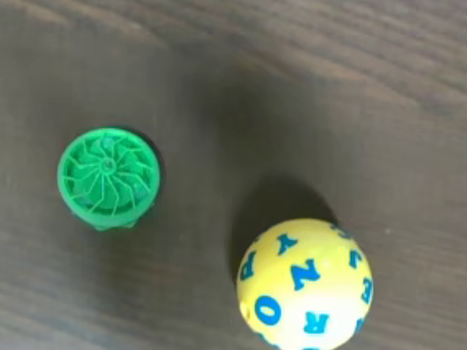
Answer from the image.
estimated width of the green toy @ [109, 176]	53 mm.
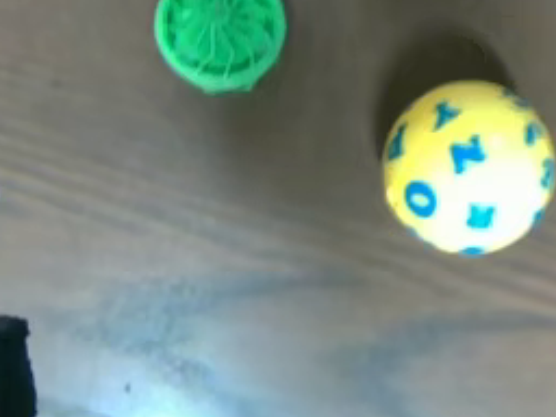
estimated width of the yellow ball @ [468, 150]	62 mm.
